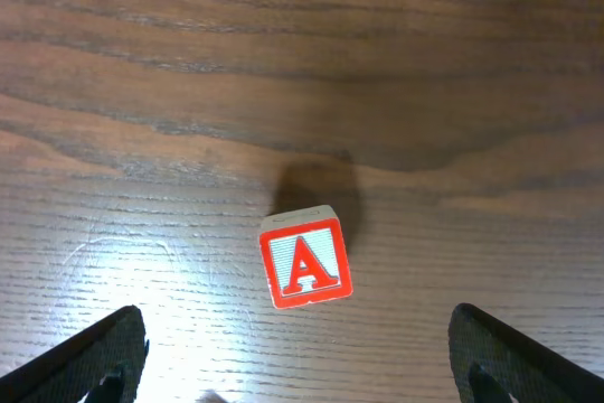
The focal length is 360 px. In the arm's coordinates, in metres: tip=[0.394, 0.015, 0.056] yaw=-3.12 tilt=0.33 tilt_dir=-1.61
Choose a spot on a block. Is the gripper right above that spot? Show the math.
Block: pixel (301, 234)
Going straight down, the gripper lands at: (289, 287)
Error right in the image ≈ 0.004 m
Error up in the image ≈ 0.019 m
Image right, in the arm's axes = (cos(yaw), sin(yaw)) = (cos(-3.12), sin(-3.12)) = (-1.000, -0.022)
Image up, in the arm's axes = (-sin(yaw), cos(yaw)) = (0.022, -1.000)
Move = error right × image right + error up × image up = 0.004 × (-1.000, -0.022) + 0.019 × (0.022, -1.000) = (-0.004, -0.019) m
Target = tip + move = (0.394, 0.015) + (-0.004, -0.019) = (0.390, -0.004) m
Distance to move = √((-0.004)² + (-0.019)²) = 0.019 m
Lined up (within 0.02 m)? 0.019 < 0.02, so yes
